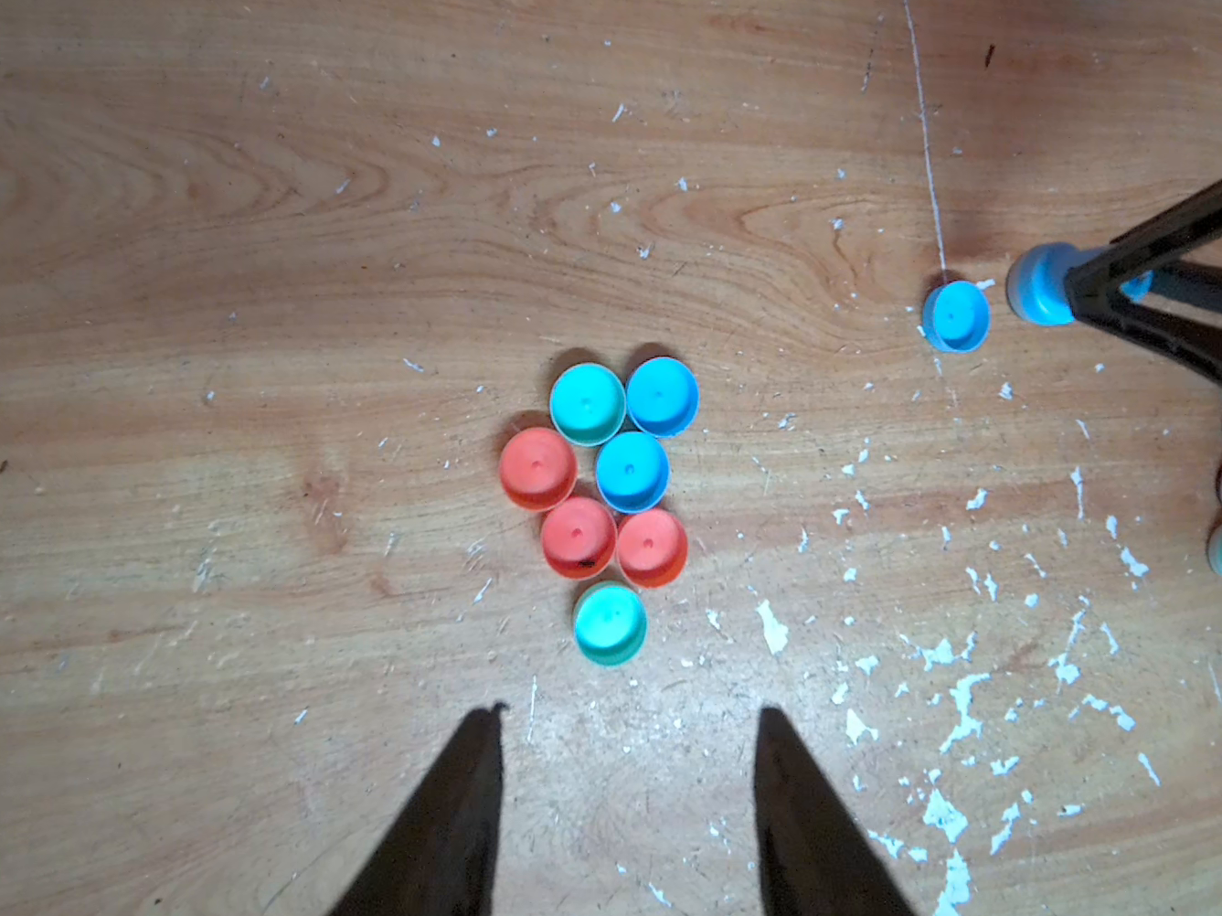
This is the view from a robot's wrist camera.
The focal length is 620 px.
Do you know how wide the blue cap at pixel (663, 383) is, in mm? about 26 mm
I need the width of the teal cap at pixel (589, 391). Give it in mm. about 26 mm
Would a 10 mm slot accommodate the red cap at pixel (578, 536) widthwise? no
